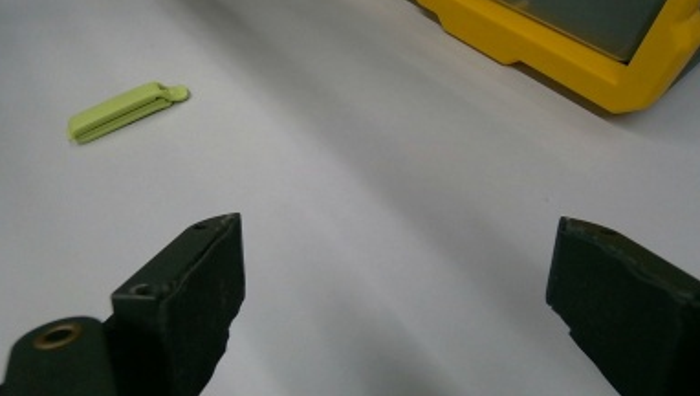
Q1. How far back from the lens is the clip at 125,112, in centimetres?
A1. 22.6 cm

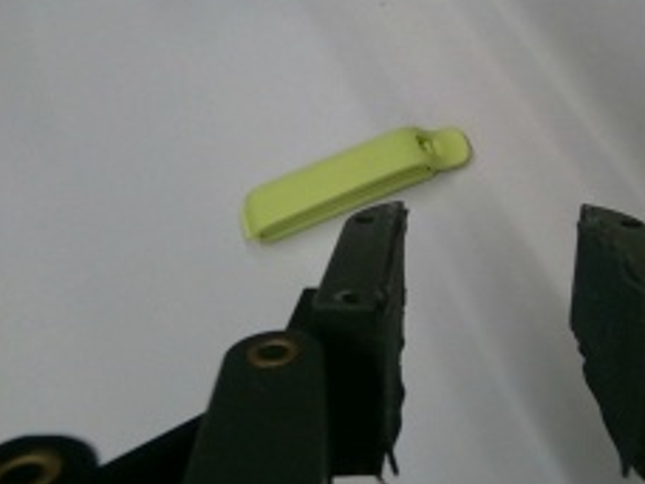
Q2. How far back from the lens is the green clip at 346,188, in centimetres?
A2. 17.1 cm

